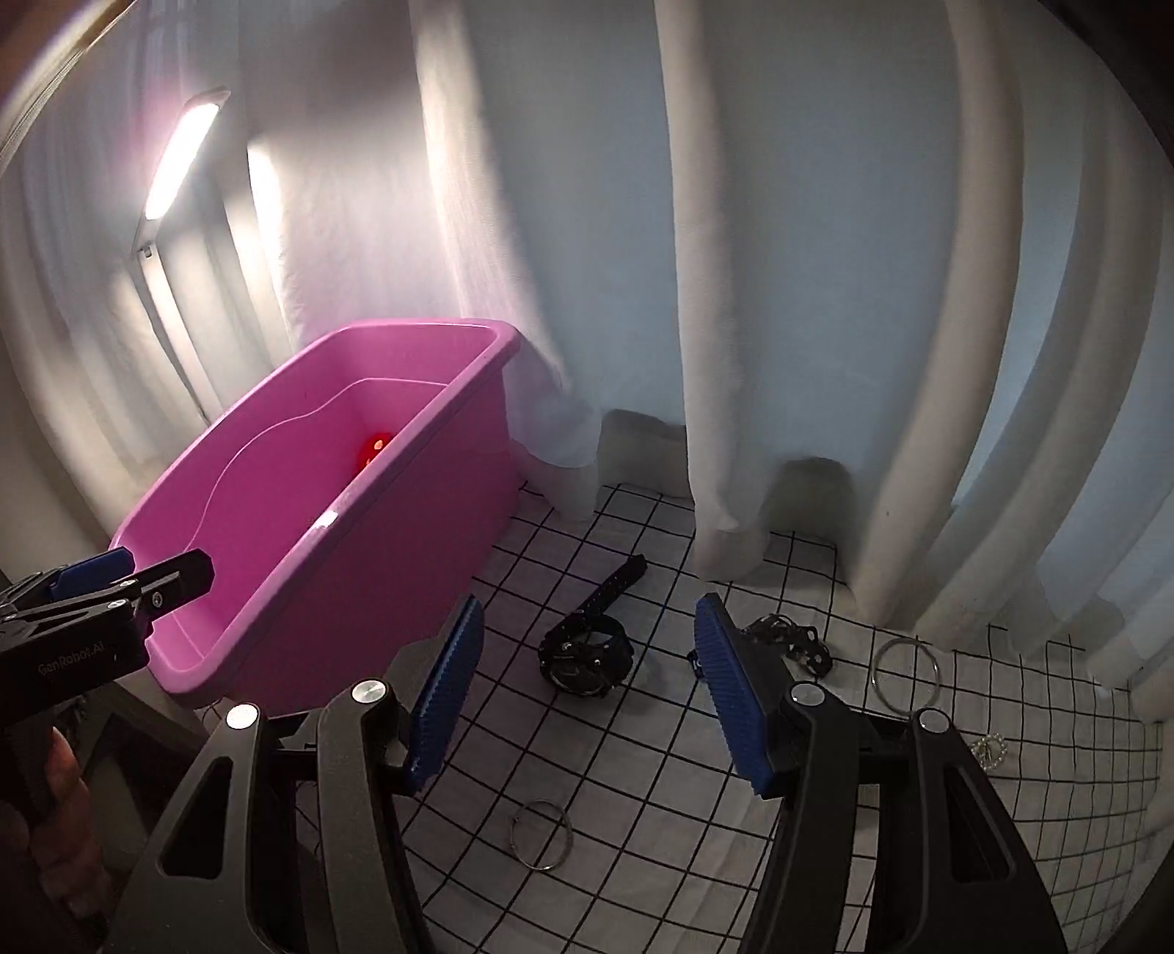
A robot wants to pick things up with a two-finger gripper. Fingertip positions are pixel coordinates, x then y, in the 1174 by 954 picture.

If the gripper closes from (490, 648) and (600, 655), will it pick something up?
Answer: No

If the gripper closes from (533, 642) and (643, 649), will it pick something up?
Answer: Yes

